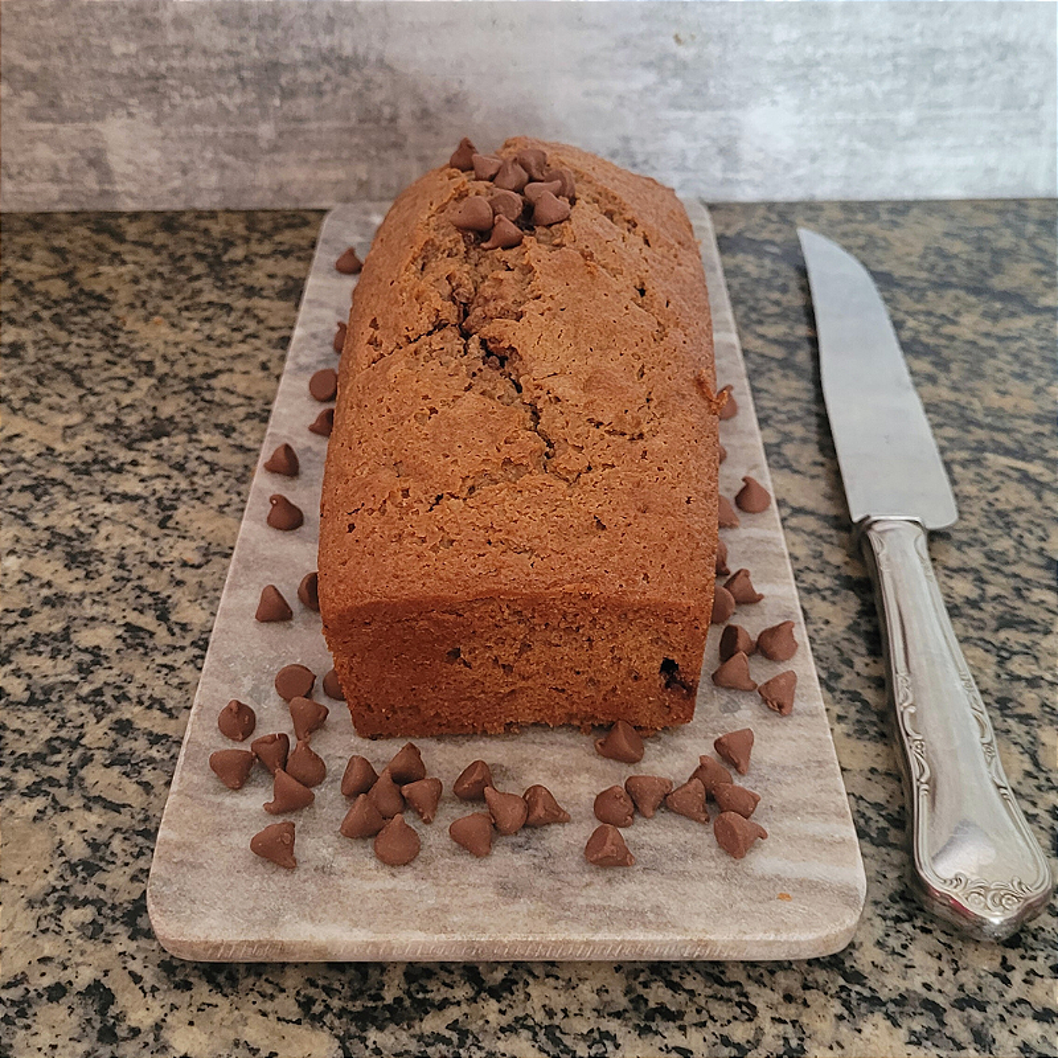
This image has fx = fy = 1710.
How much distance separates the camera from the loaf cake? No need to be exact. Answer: ~51 cm.
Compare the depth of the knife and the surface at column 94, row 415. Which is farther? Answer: The surface at column 94, row 415.
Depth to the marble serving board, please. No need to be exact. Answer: ~48 cm.
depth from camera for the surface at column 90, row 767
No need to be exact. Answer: ~52 cm.
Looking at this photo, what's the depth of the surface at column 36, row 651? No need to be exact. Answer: ~55 cm.
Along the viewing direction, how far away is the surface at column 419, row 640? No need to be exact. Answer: ~50 cm.
